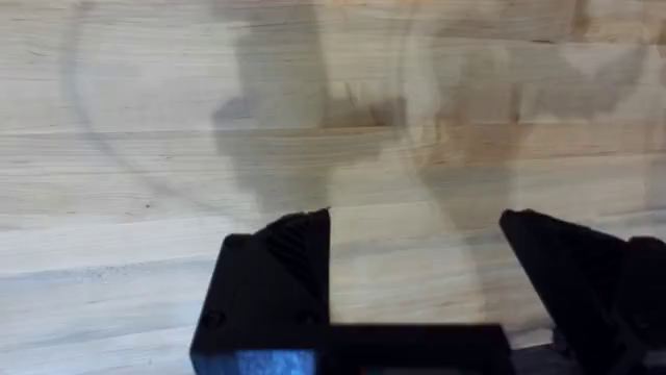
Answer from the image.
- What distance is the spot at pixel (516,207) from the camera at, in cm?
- ~49.3 centimeters
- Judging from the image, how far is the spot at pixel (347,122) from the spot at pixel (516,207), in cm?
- ~26.1 centimeters
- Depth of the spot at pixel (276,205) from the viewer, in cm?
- ~41.4 centimeters
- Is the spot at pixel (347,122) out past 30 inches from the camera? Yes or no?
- no
